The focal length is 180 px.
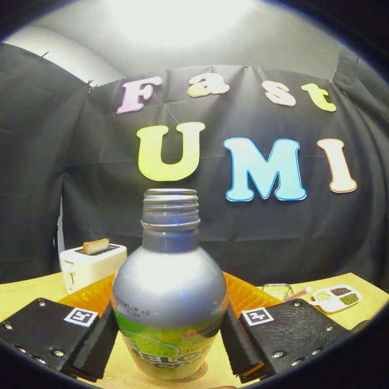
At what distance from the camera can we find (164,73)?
32.85 inches

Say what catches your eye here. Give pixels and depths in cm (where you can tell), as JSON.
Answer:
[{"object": "striped straw", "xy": [298, 294]}, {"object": "silver bottle", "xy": [169, 291], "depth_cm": 6.6}, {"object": "round brown coaster", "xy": [203, 372]}, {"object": "white toaster", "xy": [90, 266], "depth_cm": 32.6}, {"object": "small clear glass cup", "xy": [277, 291]}, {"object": "orange tray", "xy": [247, 297]}]

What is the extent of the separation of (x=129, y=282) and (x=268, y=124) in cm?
81.8

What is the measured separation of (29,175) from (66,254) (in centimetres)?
61.7

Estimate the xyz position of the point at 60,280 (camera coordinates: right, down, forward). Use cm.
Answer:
(-40.4, 30.9, 36.4)

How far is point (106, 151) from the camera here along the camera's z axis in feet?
2.538

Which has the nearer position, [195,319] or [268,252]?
[195,319]

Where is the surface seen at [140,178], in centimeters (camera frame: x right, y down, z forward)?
(-22.4, -7.6, 71.8)

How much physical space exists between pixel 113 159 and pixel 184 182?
14.57 inches

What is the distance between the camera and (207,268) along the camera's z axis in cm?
8.2

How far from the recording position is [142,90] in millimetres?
820

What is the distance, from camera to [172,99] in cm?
77.6

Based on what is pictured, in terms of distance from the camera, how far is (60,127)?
2.415ft

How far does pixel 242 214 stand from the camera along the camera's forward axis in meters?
0.636

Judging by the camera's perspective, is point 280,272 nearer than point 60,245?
Yes

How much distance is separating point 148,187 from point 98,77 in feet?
4.448

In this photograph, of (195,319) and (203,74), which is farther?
(203,74)

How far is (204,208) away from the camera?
66.0 cm
